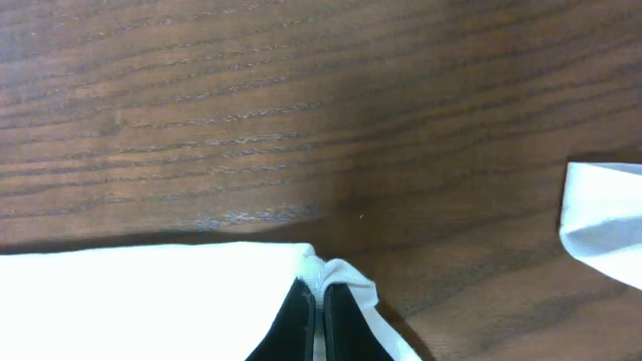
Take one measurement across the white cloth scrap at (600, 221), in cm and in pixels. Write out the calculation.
Actual span: about 3.6 cm
Opposite edges: (600, 162), (600, 272)
Span in pixels = 272 - 162 = 110 px
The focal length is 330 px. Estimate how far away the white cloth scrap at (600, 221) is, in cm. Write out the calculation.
Depth = focal length * actual span / span in pixels = 330 * 3.6 / 110 = 10.8 cm
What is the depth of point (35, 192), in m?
0.138
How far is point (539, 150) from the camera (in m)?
0.114
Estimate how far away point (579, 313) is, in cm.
11.1
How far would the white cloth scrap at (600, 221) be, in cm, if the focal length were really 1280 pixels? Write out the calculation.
Depth = focal length * actual span / span in pixels = 1280 * 3.6 / 110 = 41.9 cm
